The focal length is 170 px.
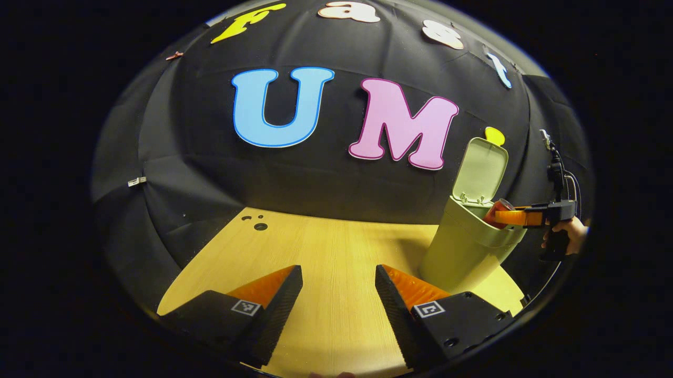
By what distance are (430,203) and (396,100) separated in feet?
1.537

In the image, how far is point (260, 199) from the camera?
2.018 feet

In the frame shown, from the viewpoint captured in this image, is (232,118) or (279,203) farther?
(279,203)

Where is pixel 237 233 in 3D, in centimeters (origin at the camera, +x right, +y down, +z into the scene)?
(-36.0, 17.0, 51.9)

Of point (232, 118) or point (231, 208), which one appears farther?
point (231, 208)

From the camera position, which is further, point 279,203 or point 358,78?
point 279,203

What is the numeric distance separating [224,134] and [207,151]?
103 millimetres

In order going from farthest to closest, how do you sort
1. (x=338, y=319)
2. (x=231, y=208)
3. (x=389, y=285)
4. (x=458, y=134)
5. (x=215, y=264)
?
(x=231, y=208), (x=458, y=134), (x=215, y=264), (x=338, y=319), (x=389, y=285)

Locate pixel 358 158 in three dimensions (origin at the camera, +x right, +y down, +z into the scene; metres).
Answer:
(0.069, -0.120, 0.521)

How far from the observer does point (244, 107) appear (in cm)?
39.4

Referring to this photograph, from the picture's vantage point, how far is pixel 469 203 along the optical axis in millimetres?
373

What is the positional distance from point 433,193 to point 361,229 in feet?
1.095

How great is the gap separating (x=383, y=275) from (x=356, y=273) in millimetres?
347

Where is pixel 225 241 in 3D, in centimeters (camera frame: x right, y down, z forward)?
(-37.8, 19.1, 45.8)

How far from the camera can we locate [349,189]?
584 mm

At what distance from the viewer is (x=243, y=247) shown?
0.456 metres

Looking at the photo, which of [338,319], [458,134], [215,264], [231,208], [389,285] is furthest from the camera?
[231,208]

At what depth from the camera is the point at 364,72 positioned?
37.4 cm

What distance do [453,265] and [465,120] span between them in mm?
566

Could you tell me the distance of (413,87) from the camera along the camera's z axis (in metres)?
0.392

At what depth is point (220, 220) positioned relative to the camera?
630 mm

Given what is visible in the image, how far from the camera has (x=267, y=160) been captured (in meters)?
0.516

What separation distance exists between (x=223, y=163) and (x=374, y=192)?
1.841 ft
